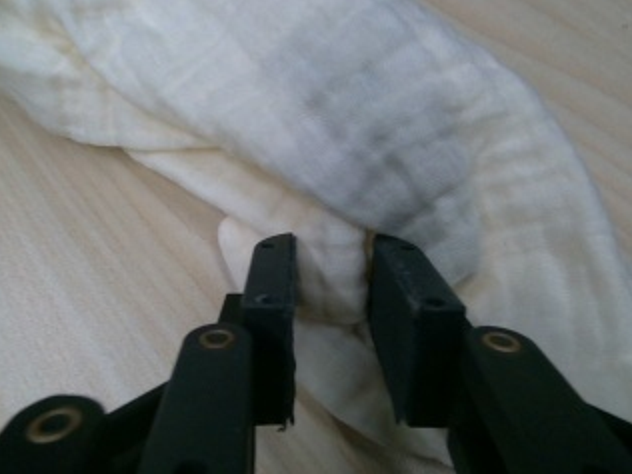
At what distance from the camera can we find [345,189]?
9.6 cm

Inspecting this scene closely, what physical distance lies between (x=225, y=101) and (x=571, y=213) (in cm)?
8.3

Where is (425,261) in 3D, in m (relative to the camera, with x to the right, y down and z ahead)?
(0.021, 0.005, 0.086)

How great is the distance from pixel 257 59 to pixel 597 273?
8.9 cm

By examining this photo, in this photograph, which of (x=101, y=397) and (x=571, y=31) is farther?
(x=571, y=31)

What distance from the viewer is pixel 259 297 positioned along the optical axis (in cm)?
7.5

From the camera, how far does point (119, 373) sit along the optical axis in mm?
111

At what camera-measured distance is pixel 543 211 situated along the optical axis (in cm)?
10.4

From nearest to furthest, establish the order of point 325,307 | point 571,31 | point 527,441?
point 527,441 → point 325,307 → point 571,31

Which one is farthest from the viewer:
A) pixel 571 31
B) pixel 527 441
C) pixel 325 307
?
pixel 571 31

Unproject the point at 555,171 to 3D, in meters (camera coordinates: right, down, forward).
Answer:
(0.057, -0.016, 0.107)

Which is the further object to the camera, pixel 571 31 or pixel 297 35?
pixel 571 31

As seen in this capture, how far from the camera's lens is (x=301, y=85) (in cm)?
9.7

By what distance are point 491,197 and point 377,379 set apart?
5.1 centimetres

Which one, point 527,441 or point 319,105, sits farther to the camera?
point 319,105

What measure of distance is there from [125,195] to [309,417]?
8.4 cm

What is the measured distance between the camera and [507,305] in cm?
9.9

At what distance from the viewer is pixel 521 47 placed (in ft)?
0.51

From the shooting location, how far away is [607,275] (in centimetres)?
9.8

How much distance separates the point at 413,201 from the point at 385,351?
0.112 ft

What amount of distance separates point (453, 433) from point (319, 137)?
6.3 cm

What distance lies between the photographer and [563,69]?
0.497 ft

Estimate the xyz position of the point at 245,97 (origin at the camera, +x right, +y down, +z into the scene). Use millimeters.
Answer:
(-16, -32, 98)
